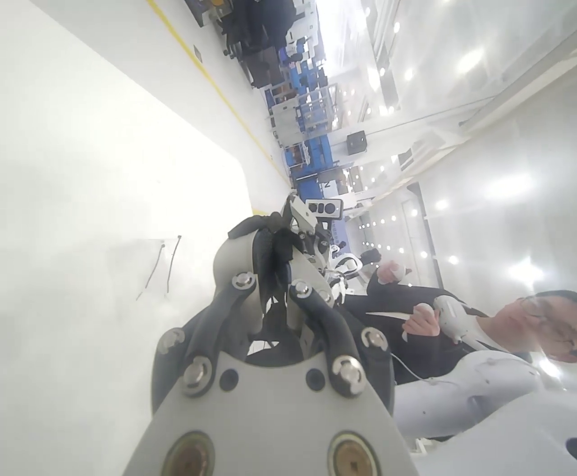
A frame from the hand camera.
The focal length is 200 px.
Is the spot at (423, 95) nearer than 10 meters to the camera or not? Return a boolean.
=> true
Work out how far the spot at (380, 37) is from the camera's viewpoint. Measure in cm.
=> 517.5 centimeters
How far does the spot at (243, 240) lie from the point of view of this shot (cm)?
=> 11.8 centimeters
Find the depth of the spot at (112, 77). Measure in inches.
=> 12.8 inches
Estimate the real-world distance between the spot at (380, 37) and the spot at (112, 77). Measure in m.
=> 7.460 meters
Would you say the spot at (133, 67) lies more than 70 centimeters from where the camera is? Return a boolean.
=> true
